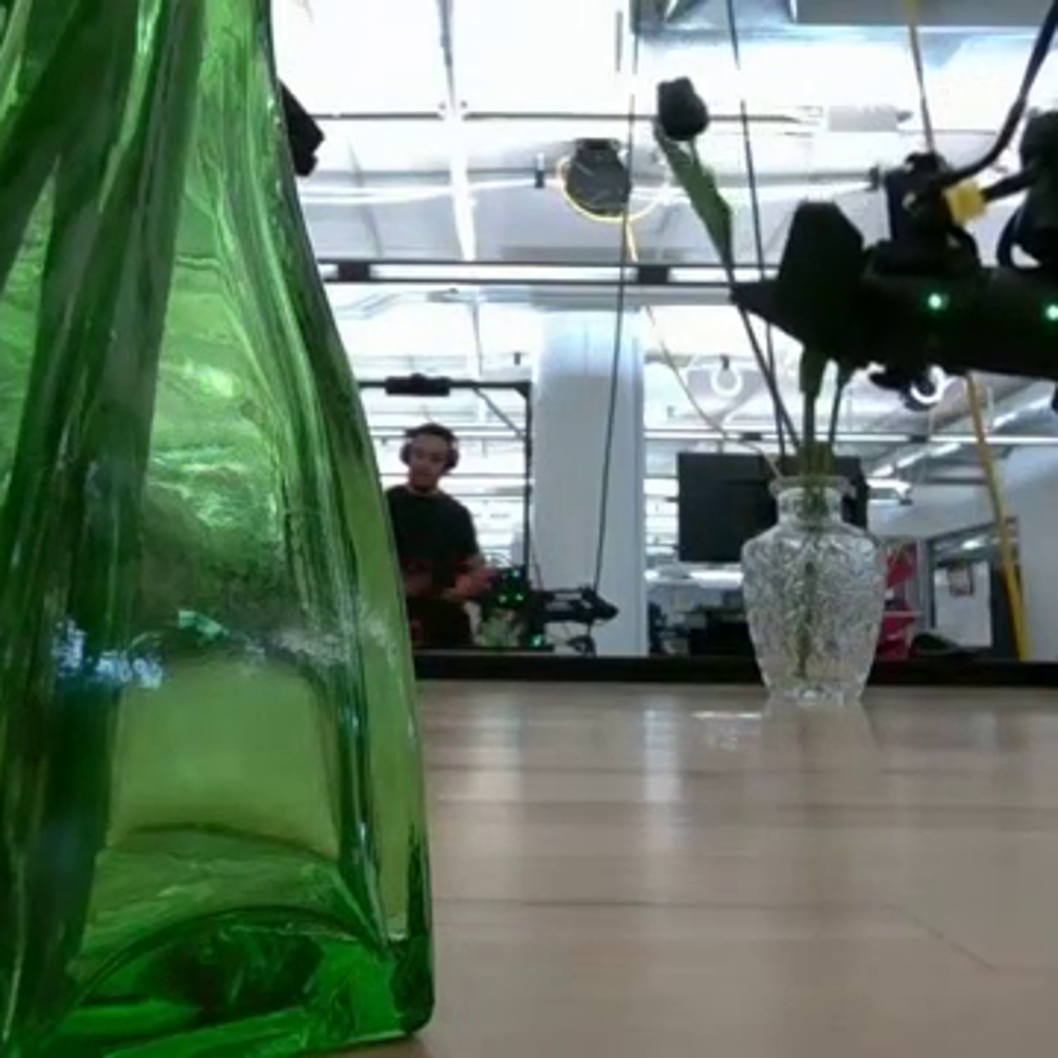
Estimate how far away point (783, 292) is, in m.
0.502
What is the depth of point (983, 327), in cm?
49.9
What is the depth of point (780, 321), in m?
0.516
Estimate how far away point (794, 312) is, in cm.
50.0
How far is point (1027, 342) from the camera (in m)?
0.487
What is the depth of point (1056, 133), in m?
0.490
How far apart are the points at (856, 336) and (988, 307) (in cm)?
6.9
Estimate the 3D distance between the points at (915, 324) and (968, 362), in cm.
3.4
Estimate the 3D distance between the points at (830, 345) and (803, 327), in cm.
8.3
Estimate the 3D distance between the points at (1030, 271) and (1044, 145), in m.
0.067
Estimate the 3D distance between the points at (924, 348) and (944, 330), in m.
0.013
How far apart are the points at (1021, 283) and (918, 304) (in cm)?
4.9
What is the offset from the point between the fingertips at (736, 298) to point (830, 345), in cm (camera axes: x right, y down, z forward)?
4.8, 3.8, -3.7
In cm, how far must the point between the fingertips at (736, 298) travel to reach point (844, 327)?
9.0
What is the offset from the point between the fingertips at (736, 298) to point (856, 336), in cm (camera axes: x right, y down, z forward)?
4.7, 4.1, -8.0
